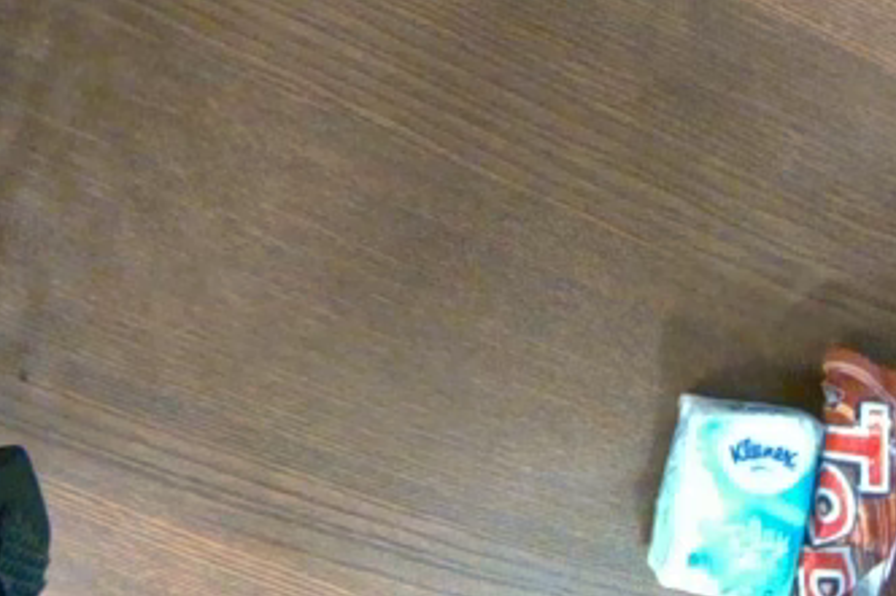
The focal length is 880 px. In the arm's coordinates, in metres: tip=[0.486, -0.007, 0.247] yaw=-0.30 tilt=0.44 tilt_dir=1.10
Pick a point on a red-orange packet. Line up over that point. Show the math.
Red-orange packet: at (886, 411)
Spot straight below the gripper: (431, 254)
Error right in the picture ≈ 0.174 m
Error up in the picture ≈ -0.057 m
Picture right, in the arm's axes = (cos(yaw), sin(yaw)) = (cos(-0.30), sin(-0.30)) = (0.955, -0.296)
Picture up, in the arm's axes = (-sin(yaw), cos(yaw)) = (0.296, 0.955)
Move = error right · picture right + error up · picture up = 0.174 · (0.955, -0.296) + (-0.057) · (0.296, 0.955) = (0.149, -0.106) m
Goal = tip + move = (0.486, -0.007) + (0.149, -0.106) = (0.635, -0.113) m
Distance to move = √(0.149² + (-0.106)²) = 0.183 m
Lined up before the move (within 0.02 m)? 0.183 ≥ 0.02, so no
